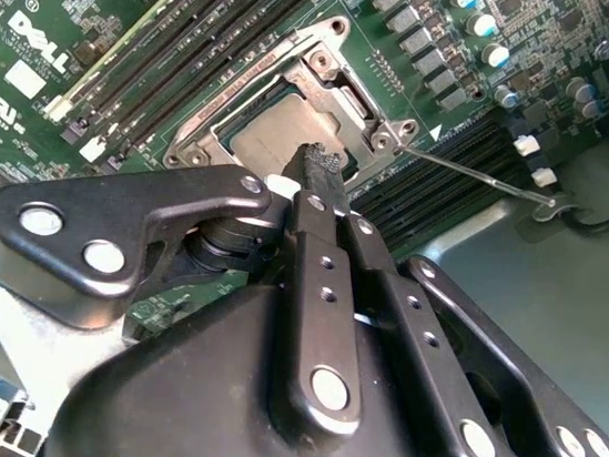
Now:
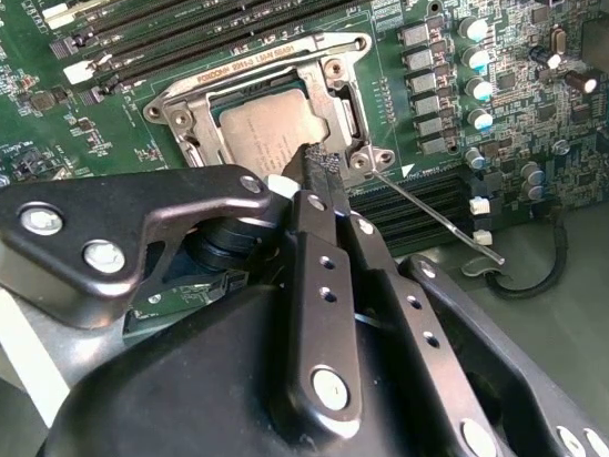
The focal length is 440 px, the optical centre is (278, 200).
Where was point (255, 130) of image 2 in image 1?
[267, 146]
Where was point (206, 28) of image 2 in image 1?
[188, 68]
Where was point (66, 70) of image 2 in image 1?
[81, 151]
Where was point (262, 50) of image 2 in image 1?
[246, 69]
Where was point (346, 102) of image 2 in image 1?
[345, 88]
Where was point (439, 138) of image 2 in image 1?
[457, 89]
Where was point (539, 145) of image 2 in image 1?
[577, 58]
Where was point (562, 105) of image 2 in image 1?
[588, 6]
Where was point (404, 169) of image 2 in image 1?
[433, 132]
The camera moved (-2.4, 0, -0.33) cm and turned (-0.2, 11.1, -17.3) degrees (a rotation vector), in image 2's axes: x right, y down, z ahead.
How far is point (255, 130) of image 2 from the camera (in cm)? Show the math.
Match in image 1: (267, 146)
Lens distortion: small
With the camera's turn undone = (267, 146) rotated by (0.2, -11.1, 17.3) degrees = (199, 130)
Shift in x = 199 − 255 = -56 px
Pixels from centre = 199 − 278 = -79 px
Depth = (focal length × move right − pixels from centre × move ahead) / shift = (440 × (-2.4) − (-79) × (-0.33)) / (-56) = (-1056 − 26.07) / (-56) = -1082.07 / (-56) = 19.3 cm
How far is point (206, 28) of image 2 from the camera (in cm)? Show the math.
Match in image 1: (188, 68)
Lens distortion: small
With the camera's turn undone = (188, 68) rotated by (0.2, -11.1, 17.3) degrees = (143, 24)
Shift in x = 143 − 206 = -63 px
Pixels from centre = 143 − 278 = -135 px
Depth = (focal length × move right − pixels from centre × move ahead) / shift = (440 × (-2.4) − (-135) × (-0.33)) / (-63) = (-1056 − 44.55) / (-63) = -1100.55 / (-63) = 17.5 cm
